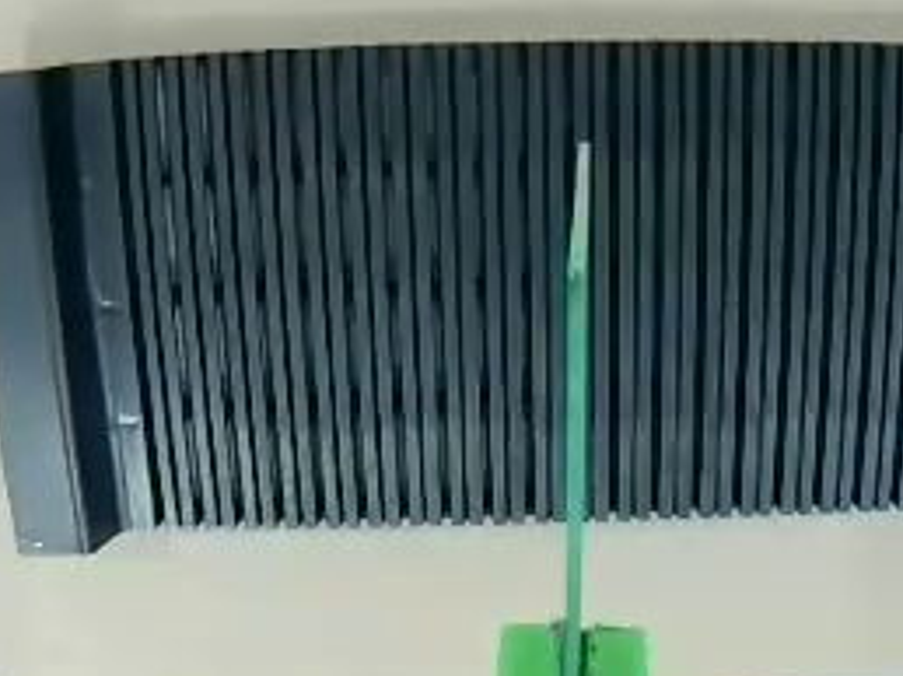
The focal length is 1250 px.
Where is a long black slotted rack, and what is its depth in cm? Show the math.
Location: (306, 295)
Edges: (622, 43), (640, 520)
Span in pixels = √((640 - 622)² + (520 - 43)²) = 477 px
Actual span ≈ 17.7 cm
Depth = focal length × actual span / span in pixels = 1250 × 17.7 / 477 = 46.4 cm
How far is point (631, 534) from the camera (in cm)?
49.2
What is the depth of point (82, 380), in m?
0.433
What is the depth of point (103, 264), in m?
0.434
